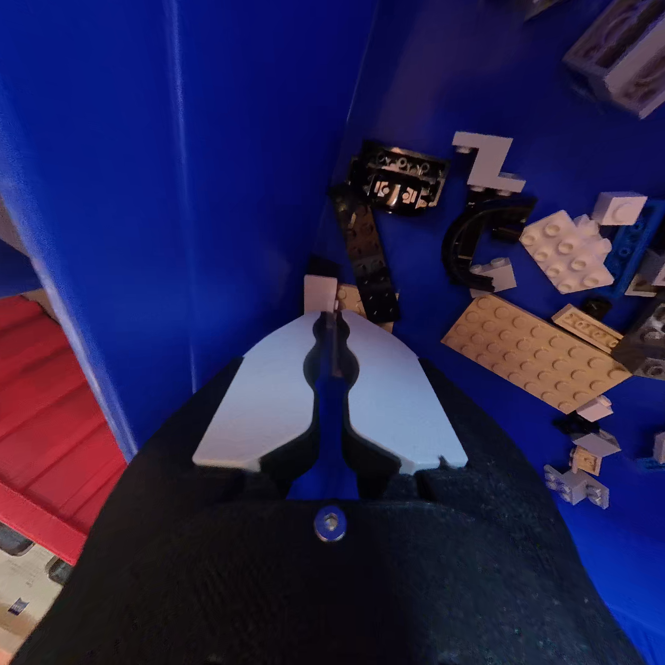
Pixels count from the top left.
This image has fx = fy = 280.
range offset the white tile at (319,292) behind the spot at pixel (420,165) = 42 millimetres
range offset the large tan plate at (532,351) behind the blue bin at (173,180) = 67 millimetres
which nearer the spot at pixel (302,325) or the spot at pixel (225,452) = the spot at pixel (225,452)
camera range to the small tan plate at (351,300) = 142 millimetres
